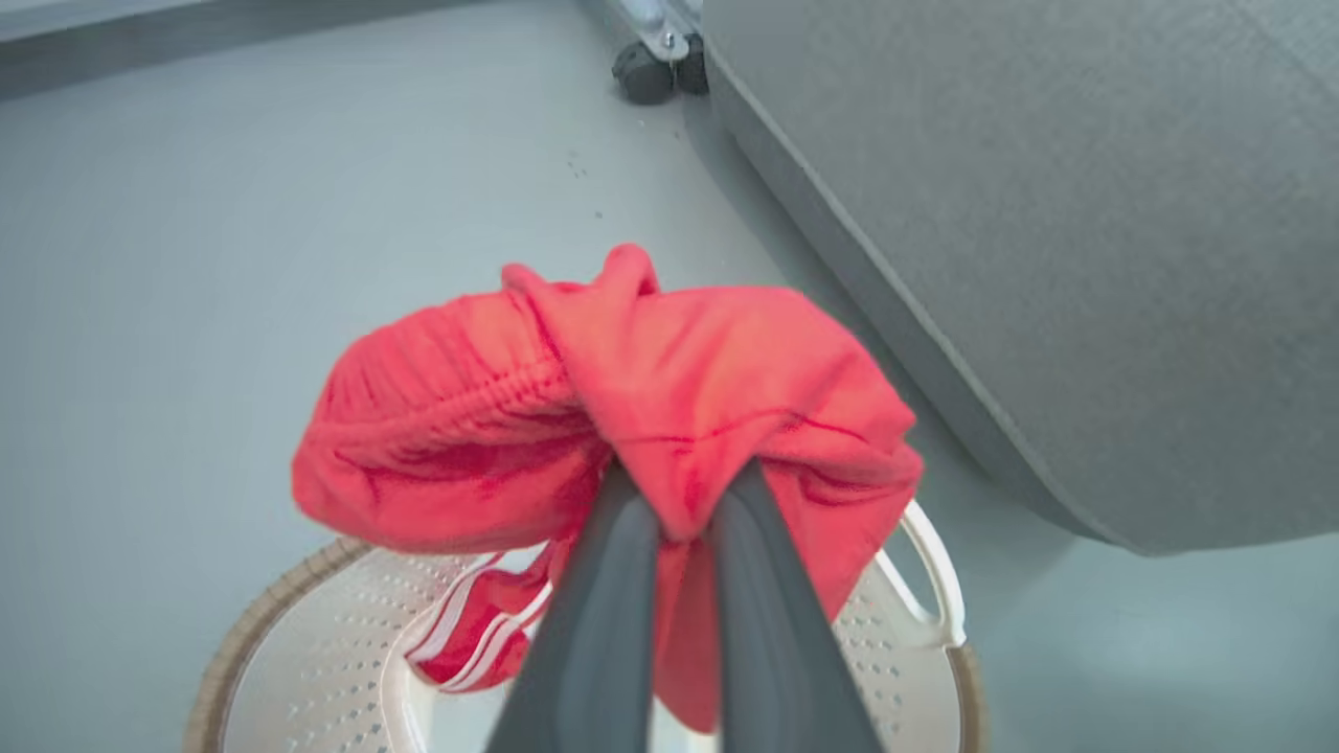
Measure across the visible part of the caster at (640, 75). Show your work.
Real size ≈ 6.6 cm
Edge pixels: (616, 57), (668, 96)
Size in pixels = sqrt((668 - 616)^2 + (96 - 57)^2) = 65 px
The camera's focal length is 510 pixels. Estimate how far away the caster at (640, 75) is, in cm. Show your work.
Distance = focal length * real size / size in pixels = 510 * 6.6 / 65 = 51.8 cm
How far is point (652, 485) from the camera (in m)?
0.072
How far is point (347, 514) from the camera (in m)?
0.094
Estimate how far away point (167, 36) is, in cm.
45.7
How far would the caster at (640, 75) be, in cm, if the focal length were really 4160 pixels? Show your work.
Distance = focal length * real size / size in pixels = 4160 * 6.6 / 65 = 422.4 cm
